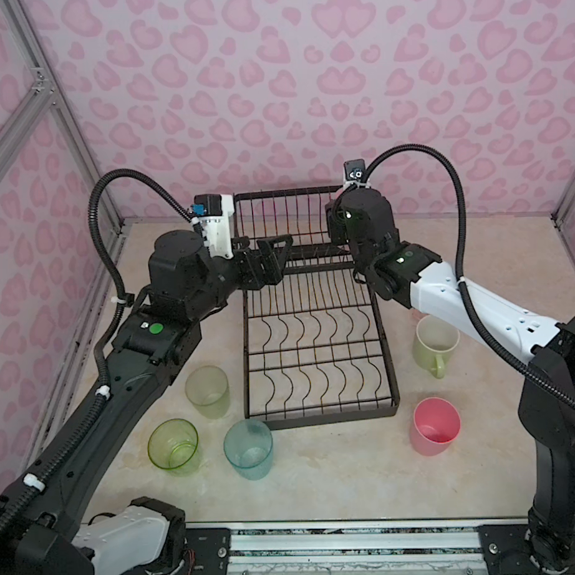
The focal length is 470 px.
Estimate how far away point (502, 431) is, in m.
0.886
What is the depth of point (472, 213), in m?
1.266
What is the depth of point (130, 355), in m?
0.519
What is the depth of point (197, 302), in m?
0.598
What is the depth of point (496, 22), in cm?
89.1
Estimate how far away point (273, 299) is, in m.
1.038
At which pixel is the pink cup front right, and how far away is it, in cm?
(436, 423), 85.9 cm
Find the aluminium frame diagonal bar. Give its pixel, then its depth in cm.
(37, 101), 88.6 cm
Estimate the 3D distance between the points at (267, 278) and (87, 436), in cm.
30.3
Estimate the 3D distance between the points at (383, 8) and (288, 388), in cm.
74.9
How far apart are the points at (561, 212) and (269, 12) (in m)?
0.888
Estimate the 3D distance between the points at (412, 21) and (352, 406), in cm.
74.6
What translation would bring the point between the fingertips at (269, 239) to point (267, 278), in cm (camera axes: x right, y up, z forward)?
0.6, -5.9, -7.5
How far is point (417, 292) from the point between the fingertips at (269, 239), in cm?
25.6
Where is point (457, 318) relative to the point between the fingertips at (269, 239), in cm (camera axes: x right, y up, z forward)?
25.2, -10.6, -15.6
